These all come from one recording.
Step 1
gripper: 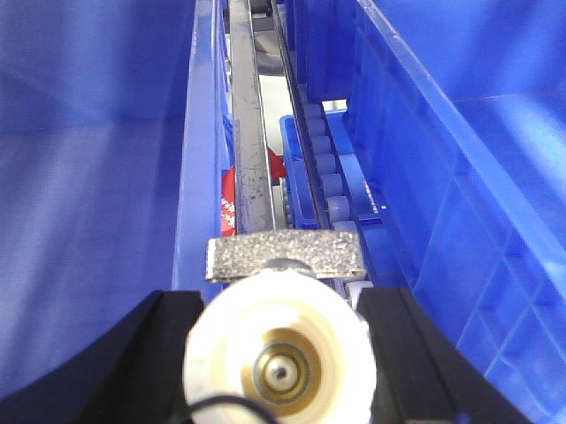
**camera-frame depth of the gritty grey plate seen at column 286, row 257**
Approximately 10.8cm.

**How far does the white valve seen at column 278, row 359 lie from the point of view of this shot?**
8.7cm, roughly.

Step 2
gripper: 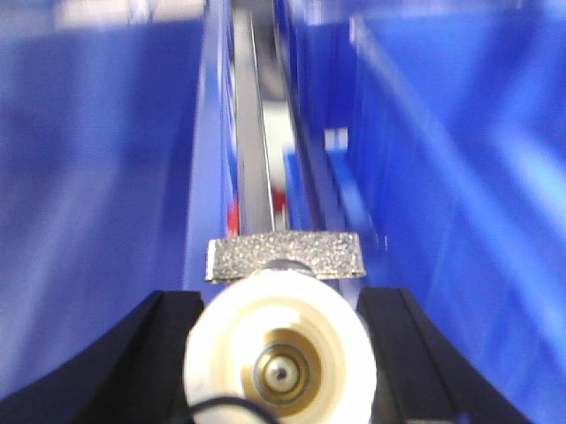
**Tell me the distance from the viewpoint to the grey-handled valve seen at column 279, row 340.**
Somewhere near 9.5cm.

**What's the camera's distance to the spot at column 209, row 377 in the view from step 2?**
Estimated at 8.3cm.

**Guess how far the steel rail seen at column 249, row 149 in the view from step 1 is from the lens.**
It's roughly 41.6cm from the lens.

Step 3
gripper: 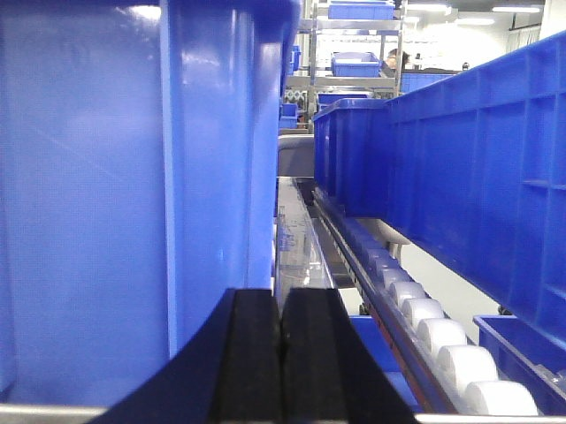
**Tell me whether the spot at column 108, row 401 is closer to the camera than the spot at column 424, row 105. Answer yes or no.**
yes

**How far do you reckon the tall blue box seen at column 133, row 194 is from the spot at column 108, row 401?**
Just about 10.6cm.

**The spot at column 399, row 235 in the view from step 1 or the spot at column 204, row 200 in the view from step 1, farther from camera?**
The more distant is the spot at column 399, row 235 in the view from step 1.

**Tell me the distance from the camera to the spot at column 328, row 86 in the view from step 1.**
It's 55.9cm away.

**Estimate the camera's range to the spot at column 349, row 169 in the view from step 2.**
51.0cm, roughly.

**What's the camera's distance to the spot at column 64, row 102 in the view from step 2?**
I'd say 45.3cm.

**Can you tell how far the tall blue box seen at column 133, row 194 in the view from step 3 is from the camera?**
The tall blue box seen at column 133, row 194 in the view from step 3 sits about 18.3cm away.

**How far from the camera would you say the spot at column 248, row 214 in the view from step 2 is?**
The spot at column 248, row 214 in the view from step 2 sits about 46.5cm away.

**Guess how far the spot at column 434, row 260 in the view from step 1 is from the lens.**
31.7cm from the camera.

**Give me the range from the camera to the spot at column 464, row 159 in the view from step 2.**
The spot at column 464, row 159 in the view from step 2 sits about 54.9cm away.

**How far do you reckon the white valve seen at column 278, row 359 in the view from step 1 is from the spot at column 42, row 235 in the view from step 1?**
About 39.6cm, straight-line.

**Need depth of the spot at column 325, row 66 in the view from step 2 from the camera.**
Depth: 52.6cm.

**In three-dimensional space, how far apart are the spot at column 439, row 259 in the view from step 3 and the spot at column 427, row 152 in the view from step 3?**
My estimate is 10.8cm.

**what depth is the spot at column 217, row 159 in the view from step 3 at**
Roughly 18.1cm from the viewpoint.

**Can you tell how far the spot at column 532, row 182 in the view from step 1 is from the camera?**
Around 46.6cm.

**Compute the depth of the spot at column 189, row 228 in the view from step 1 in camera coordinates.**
Roughly 18.4cm.

